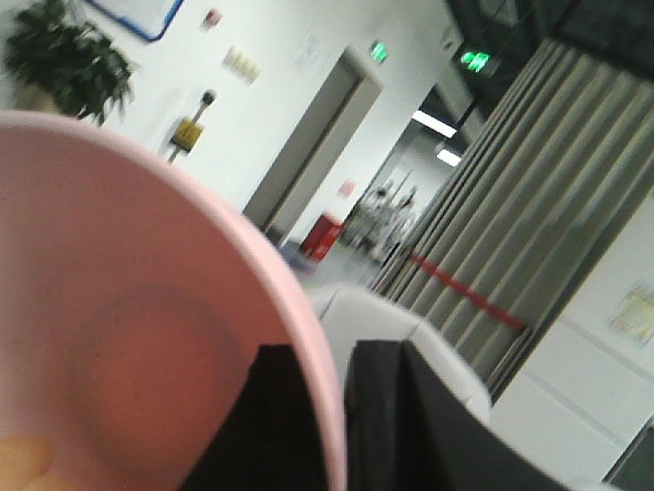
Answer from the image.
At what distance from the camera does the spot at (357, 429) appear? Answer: Roughly 9.1 cm.
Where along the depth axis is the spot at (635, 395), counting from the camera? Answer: Depth: 252.2 cm.
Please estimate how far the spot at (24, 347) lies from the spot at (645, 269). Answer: My estimate is 289.0 cm.
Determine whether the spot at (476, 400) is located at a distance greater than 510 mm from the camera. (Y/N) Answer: Y
